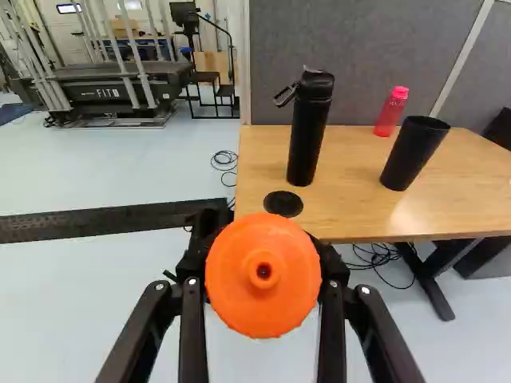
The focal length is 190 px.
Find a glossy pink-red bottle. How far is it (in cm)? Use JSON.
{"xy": [393, 111], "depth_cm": 68.1}
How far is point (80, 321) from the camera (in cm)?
81.8
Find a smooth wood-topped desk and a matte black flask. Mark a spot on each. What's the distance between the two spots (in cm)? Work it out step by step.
Smooth wood-topped desk: pixel (352, 215), depth ≈ 42.6 cm
Matte black flask: pixel (310, 131), depth ≈ 39.4 cm
Offset across the image ≈ 20.5 cm
Depth offset = 42.6 - 39.4 = 3.2 cm
Total distance = √(offset across the image² + depth offset²) = √(20.5² + 3.2²) = 20.7 cm
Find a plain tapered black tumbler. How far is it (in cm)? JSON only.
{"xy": [411, 156], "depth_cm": 42.5}
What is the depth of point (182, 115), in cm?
285.2
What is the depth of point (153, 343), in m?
0.100
